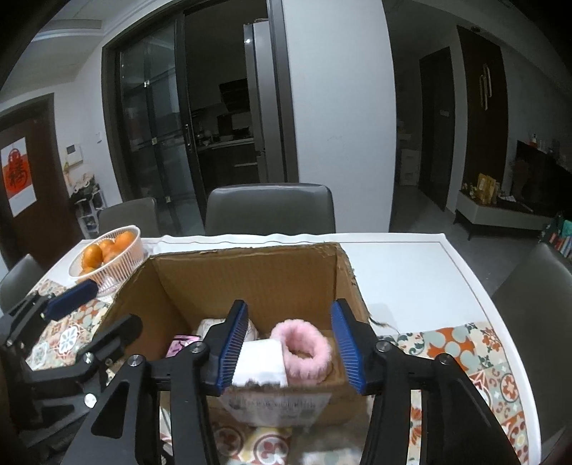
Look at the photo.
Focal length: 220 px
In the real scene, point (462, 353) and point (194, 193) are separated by 1.763 meters, point to point.
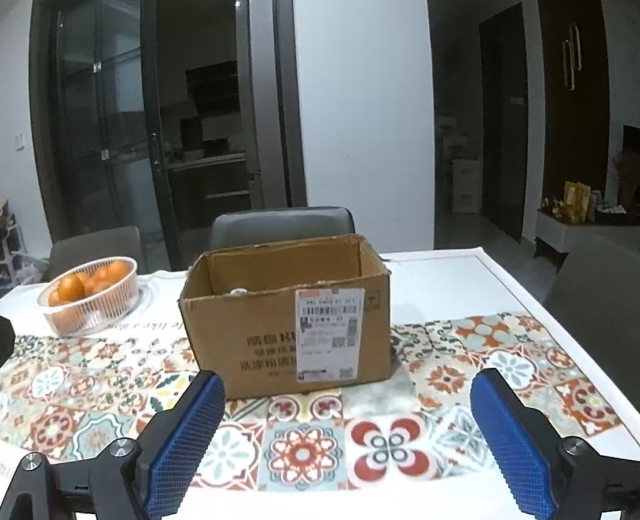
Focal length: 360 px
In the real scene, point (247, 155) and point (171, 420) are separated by 1.844 meters, point to point.
